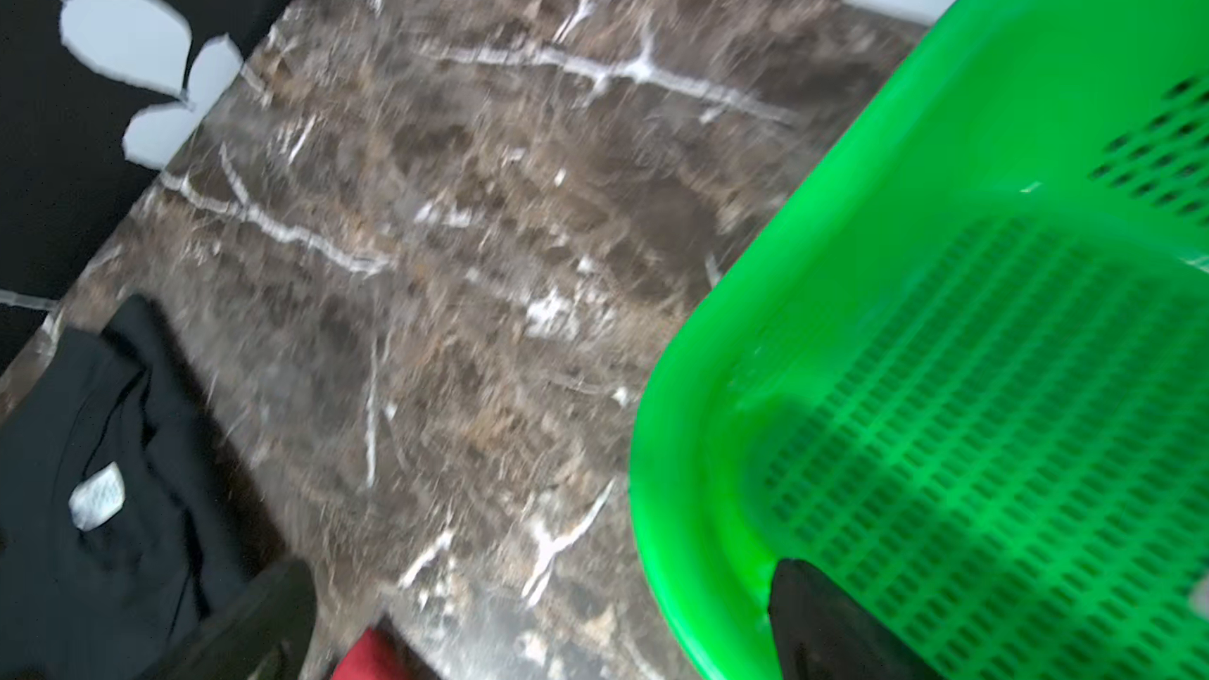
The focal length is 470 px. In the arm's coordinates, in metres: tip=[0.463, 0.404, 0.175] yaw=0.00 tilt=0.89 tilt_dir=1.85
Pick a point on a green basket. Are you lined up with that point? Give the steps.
Green basket: pixel (928, 409)
Spot straight below the gripper: (639, 538)
Offset right in the image ~ 0.128 m
Offset up in the image ~ 0.051 m
Image right, in the arm's axes = (cos(yaw), sin(yaw)) = (cos(0.00), sin(0.00)) = (1.000, 0.000)
Image up, in the arm's axes = (-sin(yaw), cos(yaw)) = (0.000, 1.000)
Move = offset right * image right + offset up * image up = 0.128 * (1.000, 0.000) + 0.051 * (0.000, 1.000) = (0.128, 0.051) m
Goal = tip + move = (0.463, 0.404) + (0.128, 0.051) = (0.591, 0.455) m
Distance to move = sqrt(0.128**2 + 0.051**2) = 0.138 m
Lined up (within 0.02 m)? 0.138 >= 0.02, so no
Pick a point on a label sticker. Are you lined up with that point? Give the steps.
Label sticker: pixel (98, 497)
Spot straight below the gripper: (639, 538)
Offset right in the image ~ -0.369 m
Offset up in the image ~ 0.016 m
Image right, in the arm's axes = (cos(yaw), sin(yaw)) = (cos(0.00), sin(0.00)) = (1.000, 0.000)
Image up, in the arm's axes = (-sin(yaw), cos(yaw)) = (0.000, 1.000)
Move = offset right * image right + offset up * image up = -0.369 * (1.000, 0.000) + 0.016 * (0.000, 1.000) = (-0.369, 0.016) m
Goal = tip + move = (0.463, 0.404) + (-0.369, 0.016) = (0.094, 0.420) m
Distance to move = sqrt((-0.369)**2 + 0.016**2) = 0.369 m
Lined up (within 0.02 m)? 0.369 >= 0.02, so no
